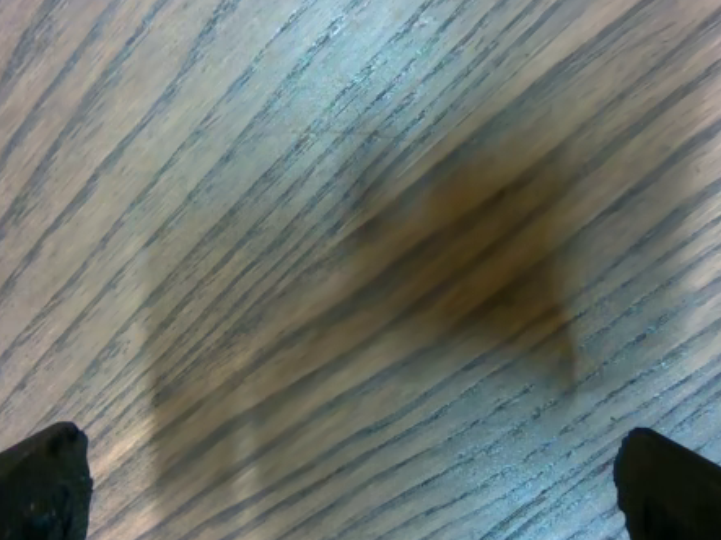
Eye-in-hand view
Prompt: What distance is the spot at pixel (231, 492) from the camera at?
Response: ~12.9 cm

Prompt: If I'm looking through this camera, how far away is the spot at pixel (134, 101)?
Response: ~11.1 cm

Prompt: What's the z-distance of the spot at pixel (293, 475) from the camera?
Response: ~12.6 cm

Prompt: Please report the distance between the lens and the spot at pixel (697, 225).
Response: ~10.2 cm

